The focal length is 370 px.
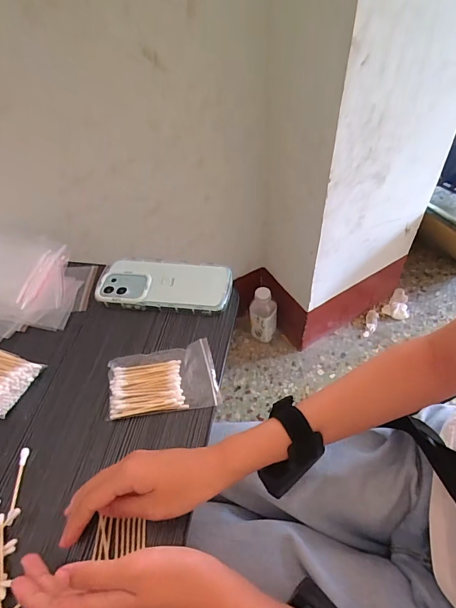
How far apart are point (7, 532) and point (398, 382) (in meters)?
0.378

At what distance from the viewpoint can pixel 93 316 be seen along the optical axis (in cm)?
48.9

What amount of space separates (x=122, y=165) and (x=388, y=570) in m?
0.675

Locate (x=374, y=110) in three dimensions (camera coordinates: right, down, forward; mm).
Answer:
(229, -293, 590)

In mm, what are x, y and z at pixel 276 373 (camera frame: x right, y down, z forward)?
(131, 188, 963)

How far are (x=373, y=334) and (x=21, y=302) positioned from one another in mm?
840

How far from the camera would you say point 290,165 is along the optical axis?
2.229 ft

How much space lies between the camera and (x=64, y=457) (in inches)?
14.76

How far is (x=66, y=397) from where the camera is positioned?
415mm

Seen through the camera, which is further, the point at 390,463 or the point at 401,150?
the point at 401,150

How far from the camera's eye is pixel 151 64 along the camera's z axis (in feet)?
1.817

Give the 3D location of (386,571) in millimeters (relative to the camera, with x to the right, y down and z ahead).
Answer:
(163, 275, 338)

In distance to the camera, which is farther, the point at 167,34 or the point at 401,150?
the point at 401,150

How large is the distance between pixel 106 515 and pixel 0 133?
1.606ft

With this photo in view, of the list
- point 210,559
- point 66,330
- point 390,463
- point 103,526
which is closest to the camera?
point 210,559

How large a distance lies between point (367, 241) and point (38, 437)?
71.4 cm

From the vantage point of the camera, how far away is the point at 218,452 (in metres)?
0.308

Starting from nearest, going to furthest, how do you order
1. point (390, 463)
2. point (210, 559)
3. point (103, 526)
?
point (210, 559) → point (103, 526) → point (390, 463)

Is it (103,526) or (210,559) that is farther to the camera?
(103,526)

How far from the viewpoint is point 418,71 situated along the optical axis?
586 millimetres

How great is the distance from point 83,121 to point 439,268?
1.034m

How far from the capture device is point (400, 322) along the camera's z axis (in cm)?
101.6

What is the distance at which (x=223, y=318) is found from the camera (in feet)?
1.569
